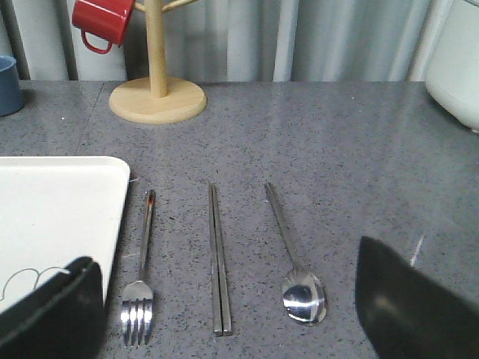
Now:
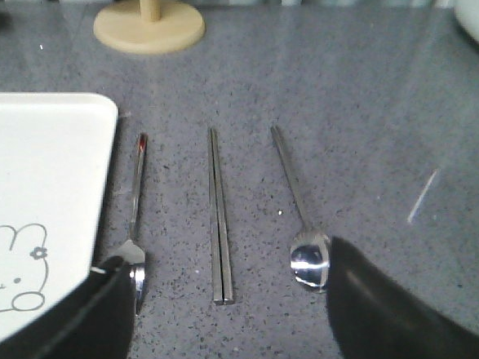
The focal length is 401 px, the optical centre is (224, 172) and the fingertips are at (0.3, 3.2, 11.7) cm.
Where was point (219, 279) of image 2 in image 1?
[218, 313]
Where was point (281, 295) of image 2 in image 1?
[275, 328]
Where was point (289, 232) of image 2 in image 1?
[281, 273]
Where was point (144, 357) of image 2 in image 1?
out of view
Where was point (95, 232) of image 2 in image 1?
[108, 273]
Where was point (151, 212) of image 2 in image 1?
[158, 257]
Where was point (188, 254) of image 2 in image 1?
[191, 292]
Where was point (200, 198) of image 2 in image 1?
[201, 245]
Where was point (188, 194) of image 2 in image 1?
[191, 241]
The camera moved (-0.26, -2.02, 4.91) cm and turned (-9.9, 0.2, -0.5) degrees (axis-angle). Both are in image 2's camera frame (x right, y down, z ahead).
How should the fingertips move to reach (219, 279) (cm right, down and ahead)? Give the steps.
Same point in image 1: (218, 313)
Lens distortion: small
Corrected for the turn = (218, 313) rotated by (9.9, -0.2, 0.5) degrees = (216, 239)
Disparity in y = 239 - 279 = -40 px
Pixels from centre = 239 - 172 = 67 px
Depth = (focal length * move down - pixels from centre * move ahead) / disparity = (401 * (-2.02) - 67 * 4.91) / (-40) = (-810.02 - 328.97) / (-40) = -1138.99 / (-40) = 28.5 cm
Right of the camera = (x - centre x) * depth / focal length = (219 - 224) * 28.5 / 401 = -0.4 cm
Down from the camera = (y - centre y) * depth / focal length = (279 - 172) * 28.5 / 401 = 7.6 cm
Offset = (right, down, depth) - fingertips = (-0.4, 7.6, 28.5) - (0.3, 3.2, 11.7) = (-0.7, 4.4, 16.8) cm
If I closed now, would that point be between the fingertips? no
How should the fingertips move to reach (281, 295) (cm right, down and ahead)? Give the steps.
Same point in image 1: (275, 328)
Lens distortion: small
Corrected for the turn = (275, 328) rotated by (9.9, -0.2, 0.5) degrees = (270, 253)
Disparity in y = 253 - 295 = -42 px
Pixels from centre = 253 - 172 = 81 px
Depth = (focal length * move down - pixels from centre * move ahead) / disparity = (401 * (-2.02) - 81 * 4.91) / (-42) = (-810.02 - 397.71) / (-42) = -1207.73 / (-42) = 28.8 cm
Right of the camera = (x - centre x) * depth / focal length = (281 - 224) * 28.8 / 401 = 4.1 cm
Down from the camera = (y - centre y) * depth / focal length = (295 - 172) * 28.8 / 401 = 8.8 cm
Offset = (right, down, depth) - fingertips = (4.1, 8.8, 28.8) - (0.3, 3.2, 11.7) = (3.8, 5.6, 17.1) cm
If I closed now, would that point be between the fingertips? no
